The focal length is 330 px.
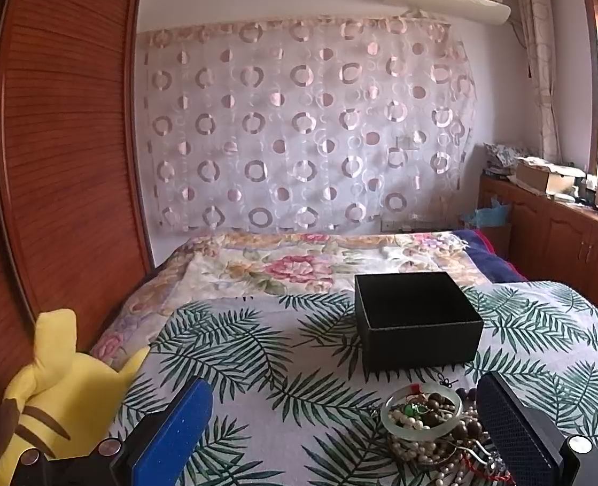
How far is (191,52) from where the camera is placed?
1.89 metres

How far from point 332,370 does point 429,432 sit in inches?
5.66

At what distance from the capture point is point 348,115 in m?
2.05

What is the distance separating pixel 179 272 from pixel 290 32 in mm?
1690

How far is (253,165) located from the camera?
2.16 meters

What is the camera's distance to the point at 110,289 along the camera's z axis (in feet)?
3.44

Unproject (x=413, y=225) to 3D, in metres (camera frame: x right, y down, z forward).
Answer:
(0.817, -0.134, 2.269)

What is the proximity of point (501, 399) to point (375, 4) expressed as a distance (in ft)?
8.05

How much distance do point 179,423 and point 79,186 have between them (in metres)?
1.08

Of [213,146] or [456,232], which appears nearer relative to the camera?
[456,232]

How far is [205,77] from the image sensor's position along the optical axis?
1956 mm

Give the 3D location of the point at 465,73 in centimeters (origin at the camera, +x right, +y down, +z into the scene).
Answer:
(111.4, -125.3, 190.1)

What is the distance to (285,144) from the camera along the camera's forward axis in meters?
2.12

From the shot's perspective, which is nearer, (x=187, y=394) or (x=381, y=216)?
(x=187, y=394)

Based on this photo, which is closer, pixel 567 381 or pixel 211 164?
pixel 567 381

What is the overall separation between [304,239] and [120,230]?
32.79 inches

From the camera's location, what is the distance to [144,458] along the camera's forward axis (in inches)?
2.49

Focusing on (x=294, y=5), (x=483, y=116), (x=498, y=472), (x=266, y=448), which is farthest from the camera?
(x=483, y=116)

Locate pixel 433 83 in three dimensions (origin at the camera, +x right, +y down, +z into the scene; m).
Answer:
(0.872, -1.128, 1.939)

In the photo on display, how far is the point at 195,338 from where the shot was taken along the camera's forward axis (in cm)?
40.9

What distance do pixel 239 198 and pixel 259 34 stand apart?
1.15 m

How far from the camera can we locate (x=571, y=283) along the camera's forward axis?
4.069ft

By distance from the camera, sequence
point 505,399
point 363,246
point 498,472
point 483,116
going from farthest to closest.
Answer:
point 483,116 > point 363,246 > point 498,472 > point 505,399
